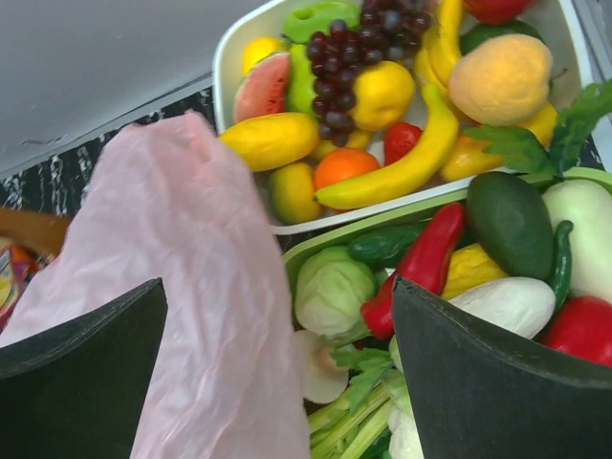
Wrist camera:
For this image, determine the depth of the point at (547, 295). No need to be exact.
Answer:
0.32 m
Give me the depth of the peach at (503, 77). No need to be exact.
Answer:
0.35 m
So how far away from us is the point at (200, 325) in this picture? No need to be exact.
Answer:
0.24 m
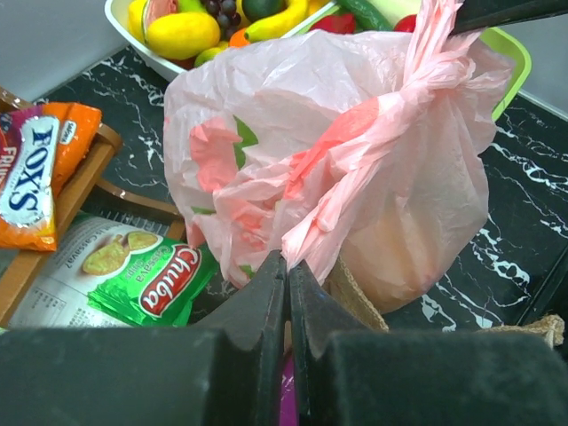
For this image, determine the depth of the green Chuba packet at (149, 280). No need to be exact.
Answer:
0.34 m
Give me the depth of the point at (144, 130). No need to be exact.
Answer:
0.56 m
So how far away from us is the point at (525, 41) in this picture? No need to be exact.
Answer:
0.56 m
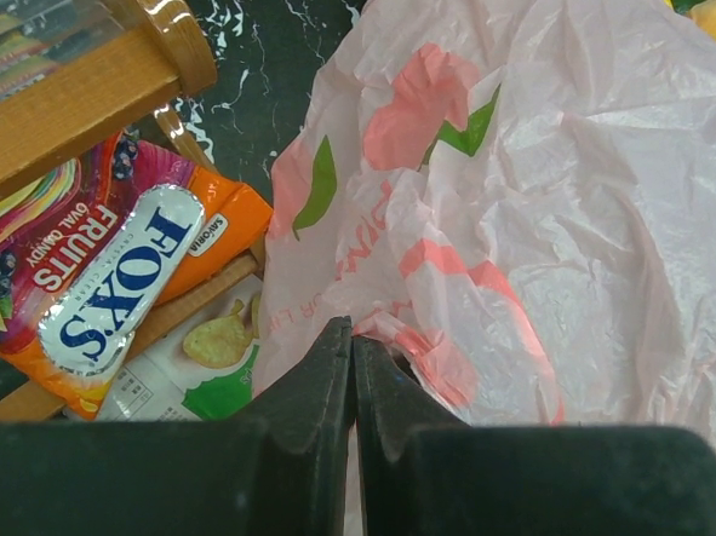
For this image, determine the depth of the bag at (606, 194). No need to be exact.
Answer:
0.19 m
Give me the depth of the point at (198, 84). No need to be exact.
Answer:
0.15 m
So how far away from us is the point at (98, 212) in this picture? No need to be exact.
Answer:
0.24 m
